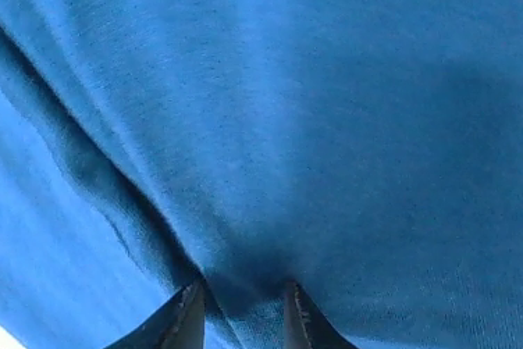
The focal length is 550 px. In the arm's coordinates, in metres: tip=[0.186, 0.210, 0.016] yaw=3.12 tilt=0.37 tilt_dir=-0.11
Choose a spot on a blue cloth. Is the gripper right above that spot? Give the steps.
Blue cloth: at (100, 102)
Going straight down, the gripper lands at: (241, 296)
Gap right in the picture: about -0.033 m
Gap up in the picture: about 0.052 m
Picture right, in the arm's axes = (cos(yaw), sin(yaw)) = (cos(3.12), sin(3.12)) = (-1.000, 0.022)
Picture up, in the arm's axes = (-sin(yaw), cos(yaw)) = (-0.022, -1.000)
Move = gap right * picture right + gap up * picture up = -0.033 * (-1.000, 0.022) + 0.052 * (-0.022, -1.000) = (0.032, -0.053) m
Goal = tip + move = (0.186, 0.210) + (0.032, -0.053) = (0.218, 0.157) m
Length of the move = sqrt(0.032^2 + (-0.053)^2) = 0.062 m
Lined up (within 0.02 m)? 0.062 >= 0.02, so no
